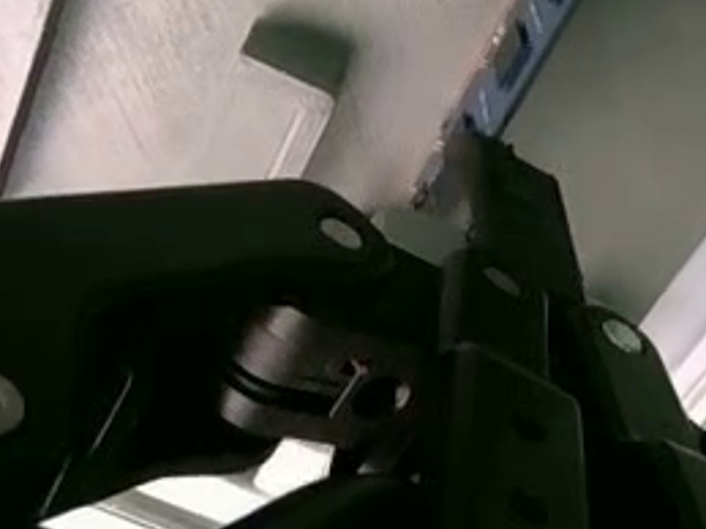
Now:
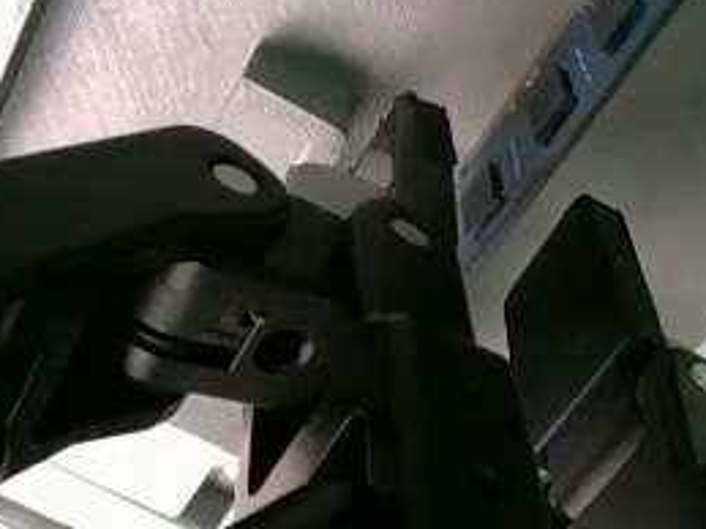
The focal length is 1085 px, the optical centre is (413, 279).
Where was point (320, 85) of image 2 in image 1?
[310, 57]
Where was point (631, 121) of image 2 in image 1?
[593, 68]
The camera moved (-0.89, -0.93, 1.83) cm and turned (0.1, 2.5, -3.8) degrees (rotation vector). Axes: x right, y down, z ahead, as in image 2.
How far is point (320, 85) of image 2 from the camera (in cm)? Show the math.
In image 1: (310, 57)
Lens distortion: small
Without the rotation = (310, 57) rotated by (-0.1, -2.5, 3.8) degrees = (277, 50)
Shift in x = 277 - 320 = -43 px
Pixels from centre = 277 - 413 = -136 px
Depth = (focal length × move right - pixels from centre × move ahead) / shift = (1085 × (-0.89) - (-136) × 1.83) / (-43) = (-965.65 - (-248.88)) / (-43) = -716.77 / (-43) = 16.7 cm
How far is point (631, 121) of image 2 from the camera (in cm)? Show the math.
In image 1: (593, 68)
Lens distortion: small
Without the rotation = (593, 68) rotated by (-0.1, -2.5, 3.8) degrees = (558, 82)
Shift in x = 558 - 631 = -73 px
Pixels from centre = 558 - 413 = 145 px
Depth = (focal length × move right - pixels from centre × move ahead) / shift = (1085 × (-0.89) - 145 × 1.83) / (-73) = (-965.65 - 265.35) / (-73) = -1231 / (-73) = 16.9 cm
